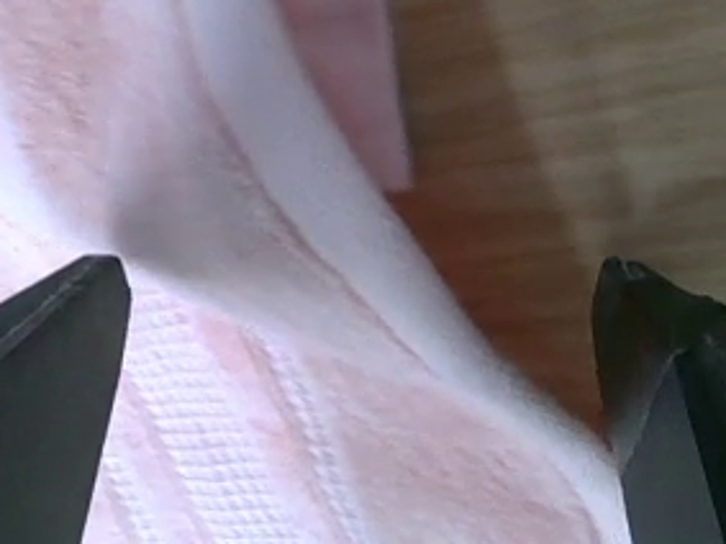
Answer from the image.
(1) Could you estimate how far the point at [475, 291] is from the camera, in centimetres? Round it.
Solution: 17 cm
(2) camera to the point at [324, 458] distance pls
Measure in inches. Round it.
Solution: 8 in
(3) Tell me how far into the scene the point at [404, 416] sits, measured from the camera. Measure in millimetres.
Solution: 184 mm
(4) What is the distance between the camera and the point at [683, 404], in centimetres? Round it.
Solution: 11 cm
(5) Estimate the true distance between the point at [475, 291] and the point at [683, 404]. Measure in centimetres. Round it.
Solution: 6 cm
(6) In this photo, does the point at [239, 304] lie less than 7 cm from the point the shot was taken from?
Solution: no
